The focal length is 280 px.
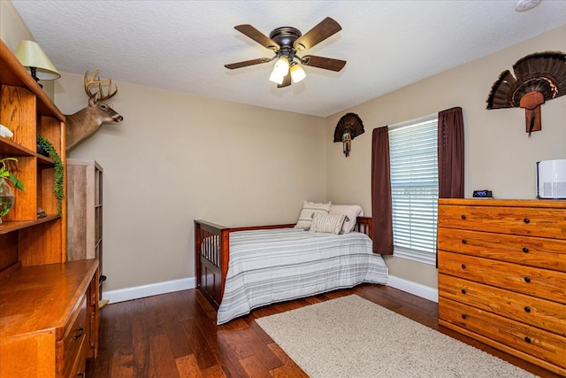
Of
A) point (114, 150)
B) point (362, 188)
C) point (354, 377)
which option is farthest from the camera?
point (362, 188)

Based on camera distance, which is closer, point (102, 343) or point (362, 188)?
point (102, 343)

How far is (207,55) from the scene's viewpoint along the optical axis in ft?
8.40

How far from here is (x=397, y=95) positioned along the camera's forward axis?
3455 millimetres

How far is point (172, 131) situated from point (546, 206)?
12.0 ft

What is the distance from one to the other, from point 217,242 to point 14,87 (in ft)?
6.12

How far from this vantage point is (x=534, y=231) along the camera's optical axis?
6.36 feet

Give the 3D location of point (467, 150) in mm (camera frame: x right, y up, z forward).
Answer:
(1838, 388, 2766)

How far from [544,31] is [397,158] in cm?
169

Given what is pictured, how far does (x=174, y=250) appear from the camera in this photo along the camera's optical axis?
11.4 ft

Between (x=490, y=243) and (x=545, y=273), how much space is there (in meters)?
0.37

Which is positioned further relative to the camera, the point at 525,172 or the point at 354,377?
the point at 525,172

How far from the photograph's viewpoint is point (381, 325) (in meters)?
2.49

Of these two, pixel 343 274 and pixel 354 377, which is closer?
pixel 354 377

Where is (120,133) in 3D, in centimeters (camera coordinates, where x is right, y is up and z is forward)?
(-188, 65, 321)

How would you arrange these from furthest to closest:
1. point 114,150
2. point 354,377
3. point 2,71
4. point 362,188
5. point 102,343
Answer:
point 362,188, point 114,150, point 102,343, point 354,377, point 2,71

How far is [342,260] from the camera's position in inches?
134

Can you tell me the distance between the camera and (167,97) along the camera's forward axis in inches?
136

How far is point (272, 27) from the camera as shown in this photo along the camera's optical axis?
7.02 feet

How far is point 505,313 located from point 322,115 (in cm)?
350

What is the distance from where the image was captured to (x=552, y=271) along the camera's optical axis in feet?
6.07

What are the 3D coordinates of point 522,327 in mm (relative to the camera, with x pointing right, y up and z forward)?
(1700, -980, 1972)

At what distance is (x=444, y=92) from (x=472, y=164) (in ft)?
2.73
